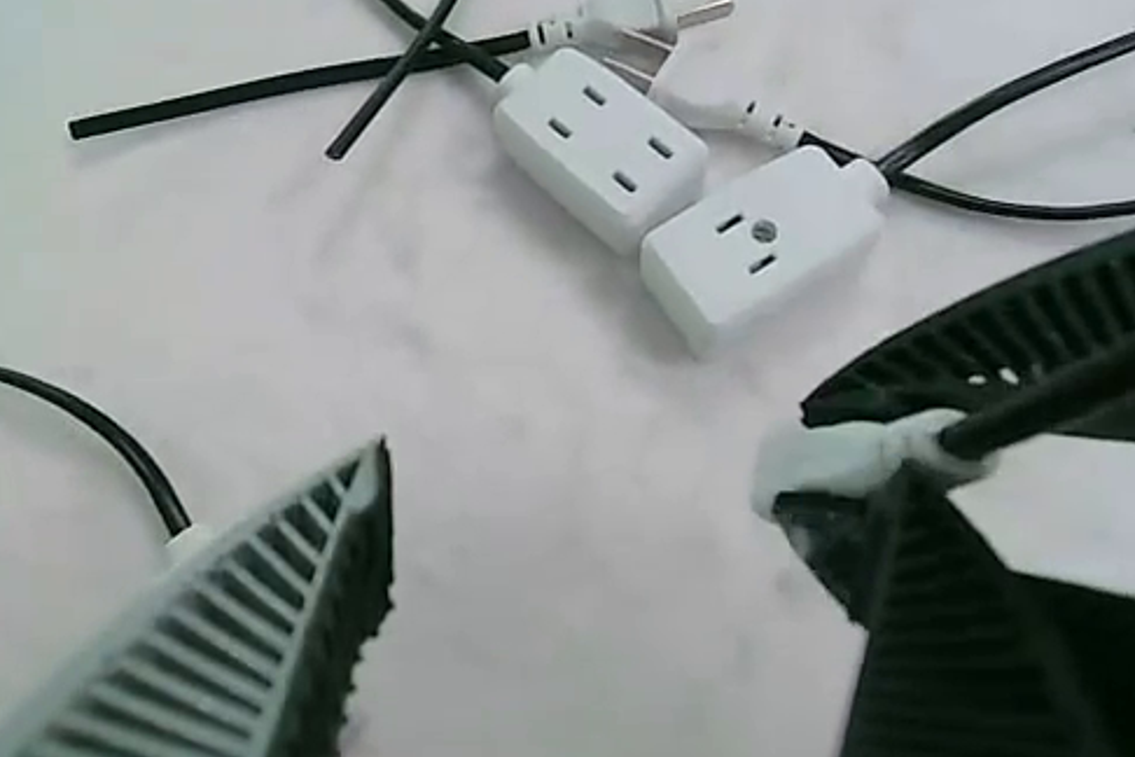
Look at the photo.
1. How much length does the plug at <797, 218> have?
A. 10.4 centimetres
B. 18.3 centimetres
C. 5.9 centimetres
C
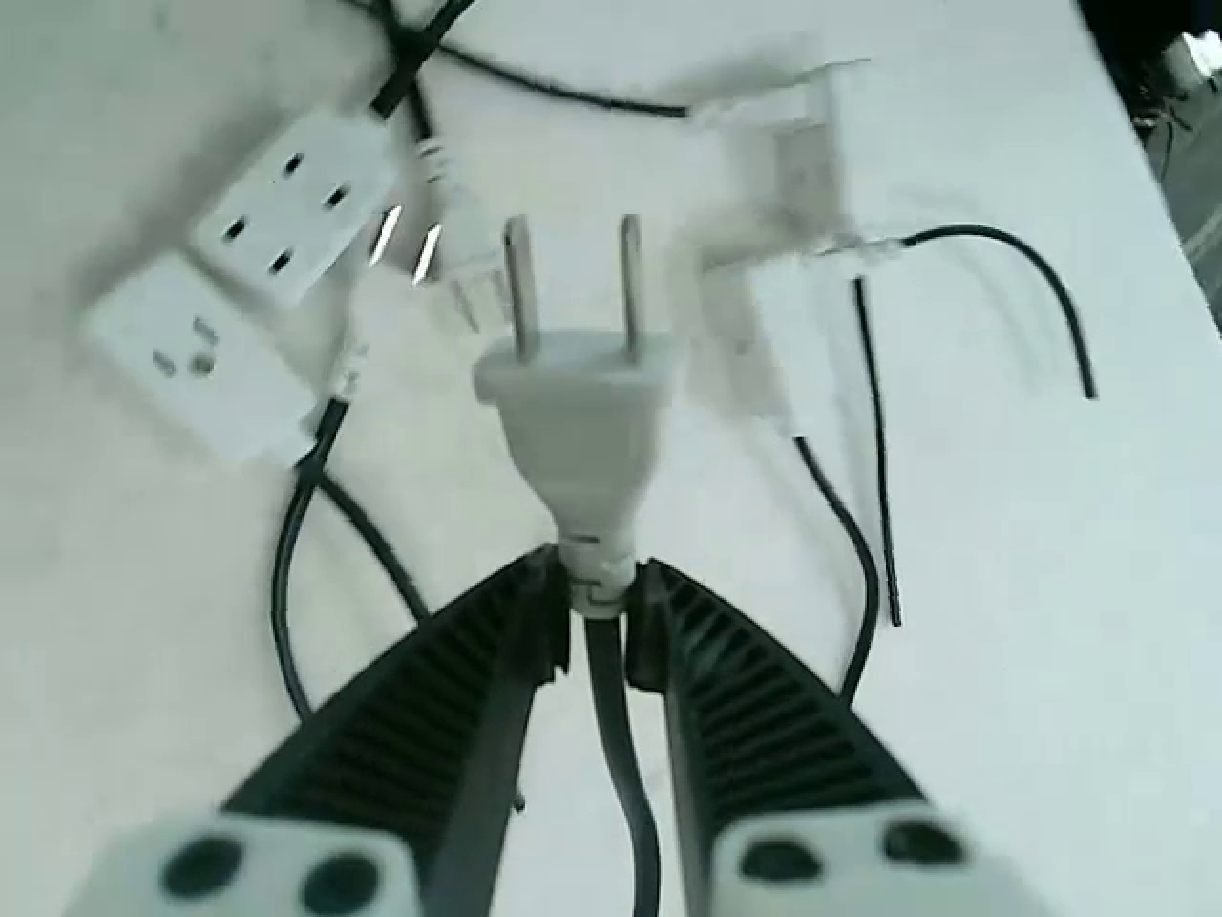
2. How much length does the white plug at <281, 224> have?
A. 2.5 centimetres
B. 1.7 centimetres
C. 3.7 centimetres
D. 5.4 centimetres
D
